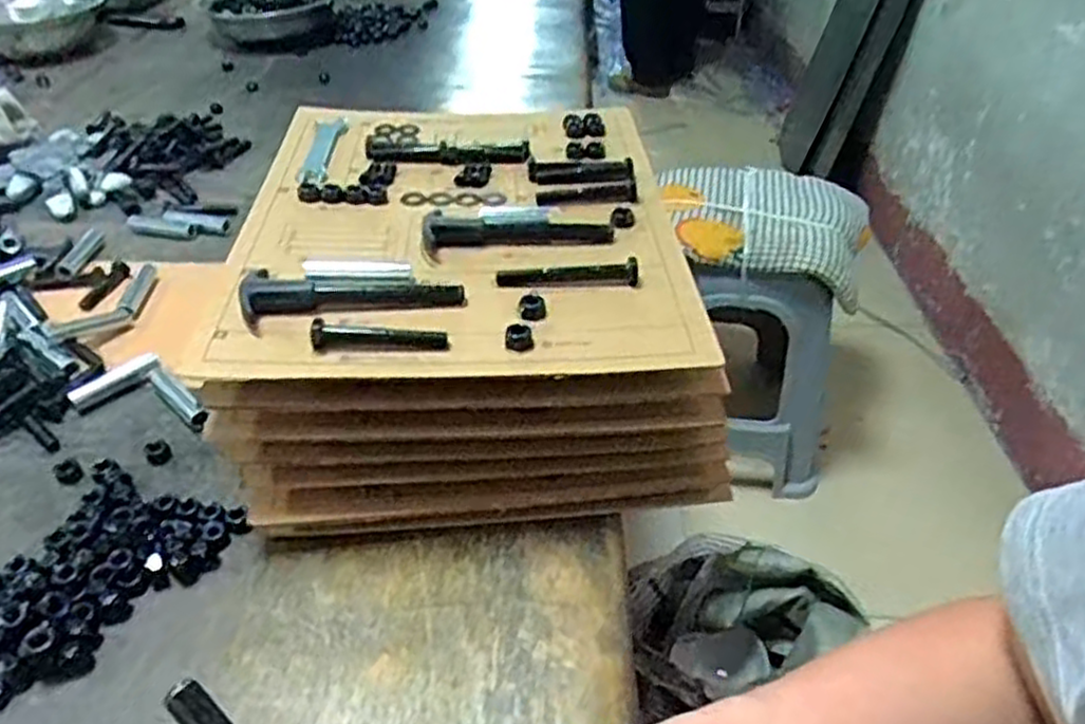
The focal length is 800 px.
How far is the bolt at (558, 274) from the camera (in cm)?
50.4
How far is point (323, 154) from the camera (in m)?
0.638
